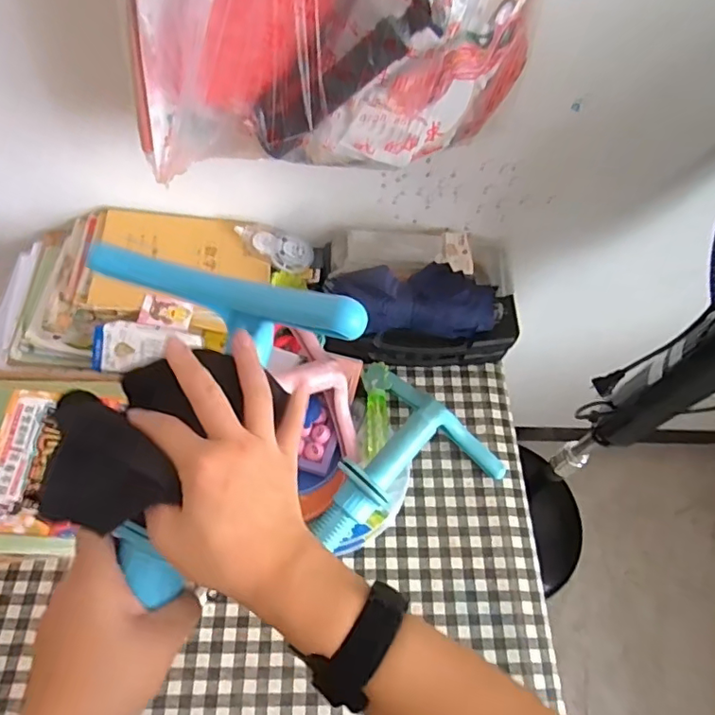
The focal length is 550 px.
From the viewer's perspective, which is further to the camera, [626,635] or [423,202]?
[626,635]

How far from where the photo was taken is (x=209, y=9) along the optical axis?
41.5 cm

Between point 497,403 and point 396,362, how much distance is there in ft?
0.488

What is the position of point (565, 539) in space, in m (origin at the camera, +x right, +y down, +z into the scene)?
(0.507, 0.444, 1.339)

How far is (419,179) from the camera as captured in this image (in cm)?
70.2

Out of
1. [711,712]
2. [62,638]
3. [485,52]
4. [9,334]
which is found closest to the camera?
[62,638]

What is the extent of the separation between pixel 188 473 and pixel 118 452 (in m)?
0.039

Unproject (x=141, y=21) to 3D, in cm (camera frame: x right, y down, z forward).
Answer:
(-16.2, -25.2, 41.1)

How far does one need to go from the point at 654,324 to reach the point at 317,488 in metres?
0.725

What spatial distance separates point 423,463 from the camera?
69.6cm

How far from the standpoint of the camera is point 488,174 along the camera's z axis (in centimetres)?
69.5

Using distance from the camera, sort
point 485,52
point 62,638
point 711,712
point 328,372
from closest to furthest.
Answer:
point 62,638 → point 485,52 → point 328,372 → point 711,712

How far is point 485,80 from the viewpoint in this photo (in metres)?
0.531

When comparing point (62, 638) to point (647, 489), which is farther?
point (647, 489)

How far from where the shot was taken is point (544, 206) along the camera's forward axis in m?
0.741

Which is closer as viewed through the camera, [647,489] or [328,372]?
[328,372]

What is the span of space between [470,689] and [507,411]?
515mm

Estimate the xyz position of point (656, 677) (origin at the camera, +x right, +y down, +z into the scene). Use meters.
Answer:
(0.673, 0.720, 1.234)

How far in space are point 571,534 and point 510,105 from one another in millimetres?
1076

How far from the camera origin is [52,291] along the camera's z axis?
68.5 centimetres

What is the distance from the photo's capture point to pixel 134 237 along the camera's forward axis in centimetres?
71.5

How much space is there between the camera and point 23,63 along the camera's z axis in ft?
3.513

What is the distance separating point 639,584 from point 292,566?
127.7cm
